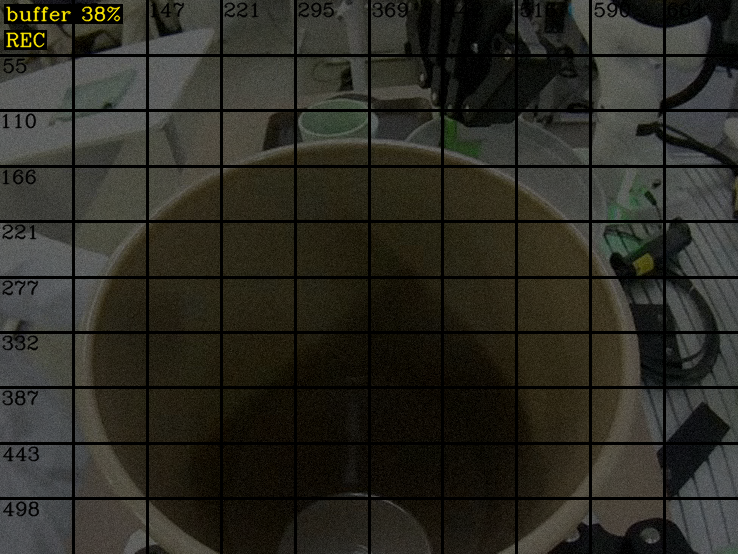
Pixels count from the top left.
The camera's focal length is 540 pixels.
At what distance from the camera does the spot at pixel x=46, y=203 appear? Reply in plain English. It's 8.1 feet away.
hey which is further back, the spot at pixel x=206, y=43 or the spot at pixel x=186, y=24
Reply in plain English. The spot at pixel x=186, y=24, I'd say.
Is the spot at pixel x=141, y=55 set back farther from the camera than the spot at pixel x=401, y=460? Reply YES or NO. YES
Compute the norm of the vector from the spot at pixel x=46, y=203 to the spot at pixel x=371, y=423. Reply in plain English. About 9.4 feet apart.
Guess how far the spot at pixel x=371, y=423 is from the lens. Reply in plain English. 0.6 feet, roughly.
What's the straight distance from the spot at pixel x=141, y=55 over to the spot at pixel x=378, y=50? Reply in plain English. approx 7.6 feet
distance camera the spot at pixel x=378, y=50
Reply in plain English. It's 11.3 feet away.
